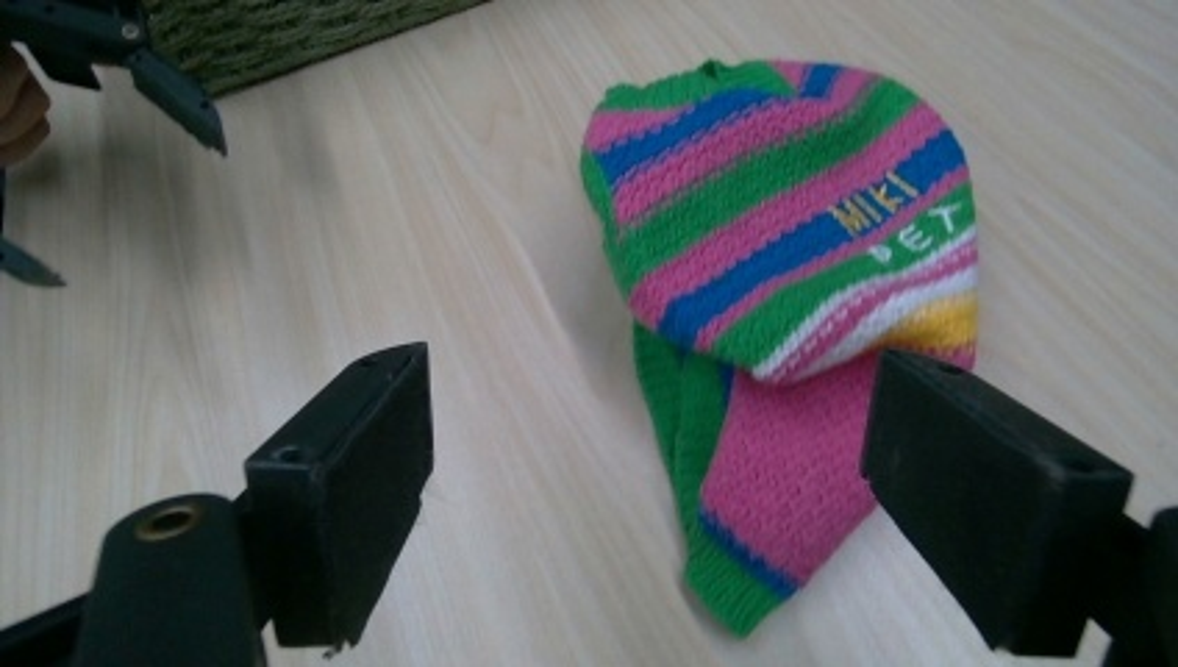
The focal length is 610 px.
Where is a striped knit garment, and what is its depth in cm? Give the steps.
Location: (773, 173)
Endpoints: (641, 369), (975, 282)
Size in the image = √((975 − 641)² + (369 − 282)²) = 345 px
Actual size ≈ 11.6 cm
Distance from the camera = focal length × actual size / size in the image = 610 × 11.6 / 345 = 20.5 cm
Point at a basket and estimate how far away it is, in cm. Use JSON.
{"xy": [234, 43], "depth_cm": 31.3}
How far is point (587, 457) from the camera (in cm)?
21.7
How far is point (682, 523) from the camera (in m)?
0.202
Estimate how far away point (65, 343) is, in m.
0.265
